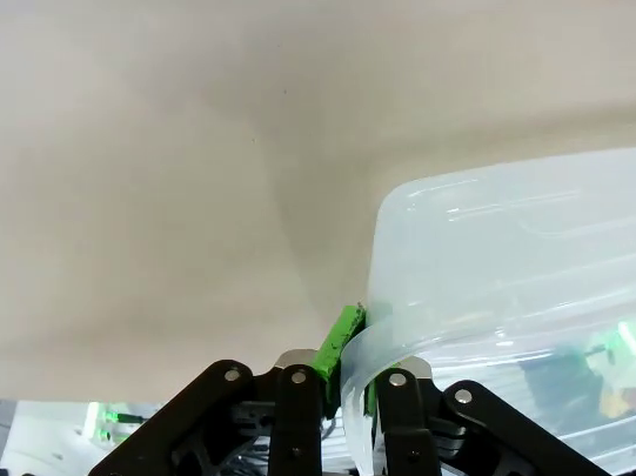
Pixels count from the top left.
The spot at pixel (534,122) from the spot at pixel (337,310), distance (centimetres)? Somewhere around 15.0 cm.
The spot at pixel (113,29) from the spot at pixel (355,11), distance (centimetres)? Somewhere around 9.9 cm.
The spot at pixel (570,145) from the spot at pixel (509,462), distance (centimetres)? Somewhere around 16.3 cm.
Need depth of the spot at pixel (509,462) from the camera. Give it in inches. The depth is 3.3 in.
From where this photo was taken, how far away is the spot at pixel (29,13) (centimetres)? Close to 13.6 cm.
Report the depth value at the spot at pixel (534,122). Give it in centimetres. I'd estimate 18.2 cm.
